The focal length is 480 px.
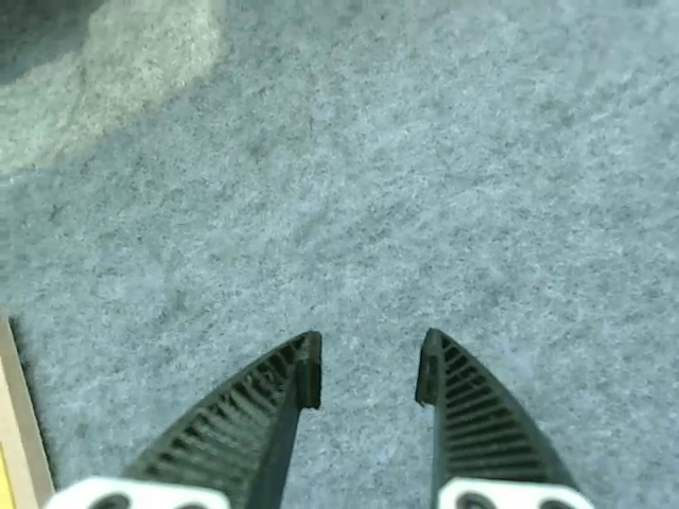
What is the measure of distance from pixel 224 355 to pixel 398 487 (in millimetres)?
78

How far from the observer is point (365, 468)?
0.515 feet

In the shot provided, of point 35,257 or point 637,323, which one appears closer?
point 637,323

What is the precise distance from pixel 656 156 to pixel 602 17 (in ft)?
0.196

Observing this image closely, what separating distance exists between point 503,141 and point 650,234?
0.058m

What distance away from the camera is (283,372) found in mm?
111

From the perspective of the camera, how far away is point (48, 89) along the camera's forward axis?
250 millimetres

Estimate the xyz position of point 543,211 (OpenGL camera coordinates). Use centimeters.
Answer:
(6.6, 1.5, -16.6)

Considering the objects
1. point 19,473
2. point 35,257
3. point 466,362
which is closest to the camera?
point 466,362

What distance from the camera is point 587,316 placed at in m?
0.153

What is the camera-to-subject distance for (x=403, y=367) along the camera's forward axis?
0.163 m

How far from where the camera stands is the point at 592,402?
0.145 metres

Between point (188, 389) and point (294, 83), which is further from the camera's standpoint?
point (294, 83)

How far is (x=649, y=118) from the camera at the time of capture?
0.541 ft

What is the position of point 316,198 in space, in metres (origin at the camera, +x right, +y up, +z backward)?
(-0.014, 0.022, -0.190)

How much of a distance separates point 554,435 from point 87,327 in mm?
182

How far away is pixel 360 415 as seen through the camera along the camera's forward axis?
16.2cm

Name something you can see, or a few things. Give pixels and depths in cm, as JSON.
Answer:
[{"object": "carpet", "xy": [424, 158], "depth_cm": 18.3}]
